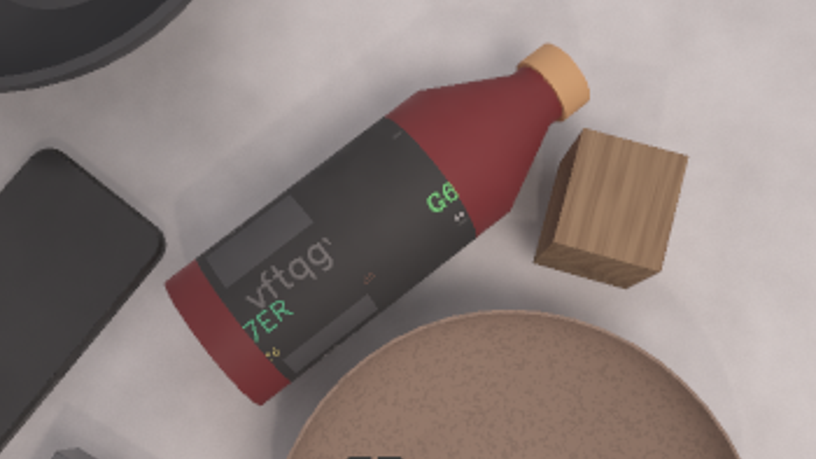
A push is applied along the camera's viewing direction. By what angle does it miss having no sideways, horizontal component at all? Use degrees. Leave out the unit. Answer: 12
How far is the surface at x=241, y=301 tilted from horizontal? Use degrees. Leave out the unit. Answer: 1
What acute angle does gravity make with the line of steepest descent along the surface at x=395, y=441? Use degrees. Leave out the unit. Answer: 67
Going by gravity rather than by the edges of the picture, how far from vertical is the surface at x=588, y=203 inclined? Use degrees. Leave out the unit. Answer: 90
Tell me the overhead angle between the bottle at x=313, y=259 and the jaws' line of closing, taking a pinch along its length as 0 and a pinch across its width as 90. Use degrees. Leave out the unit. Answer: 38
